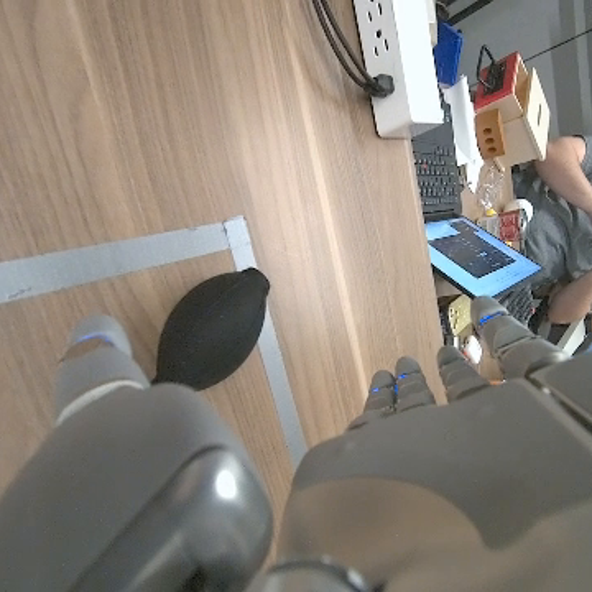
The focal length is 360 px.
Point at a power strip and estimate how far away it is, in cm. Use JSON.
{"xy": [400, 60], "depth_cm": 35.8}
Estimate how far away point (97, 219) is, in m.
0.213
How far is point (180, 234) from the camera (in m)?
0.247
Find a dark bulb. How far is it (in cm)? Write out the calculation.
Pixel: (211, 326)
Edge pixels: (168, 319), (258, 335)
Span in pixels = √((258 − 168)² + (335 − 319)²) = 91 px
True span ≈ 5.4 cm
Distance from the camera = focal length × true span ÷ span in pixels = 360 × 5.4 ÷ 91 = 21.4 cm
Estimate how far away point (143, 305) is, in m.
0.230
